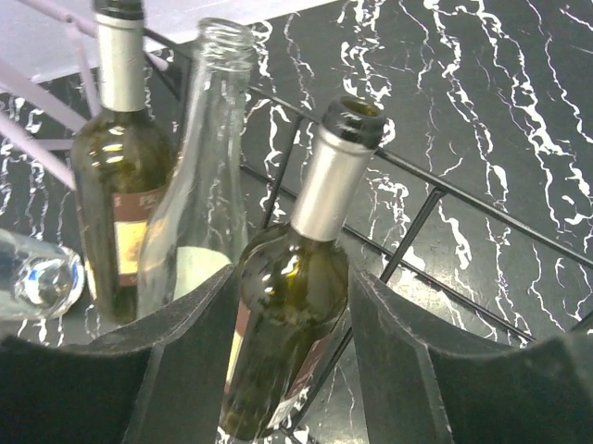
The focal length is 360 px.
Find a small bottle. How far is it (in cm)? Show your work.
Pixel: (42, 273)
Endpoints: (42, 241), (42, 318)
Size in pixels = 318 - 241 = 77 px
Real size ≈ 8.5 cm
Depth = focal length * real size / size in pixels = 360 * 8.5 / 77 = 39.7 cm
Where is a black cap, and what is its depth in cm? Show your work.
Pixel: (350, 119)
Endpoints: (327, 108), (382, 132)
Size in pixels = sqrt((382 - 327)^2 + (132 - 108)^2) = 60 px
Real size ≈ 2.6 cm
Depth = focal length * real size / size in pixels = 360 * 2.6 / 60 = 15.6 cm
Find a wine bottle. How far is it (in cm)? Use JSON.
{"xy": [122, 159], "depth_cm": 25.3}
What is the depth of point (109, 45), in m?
0.219
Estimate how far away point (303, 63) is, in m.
0.454
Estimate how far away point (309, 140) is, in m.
0.423
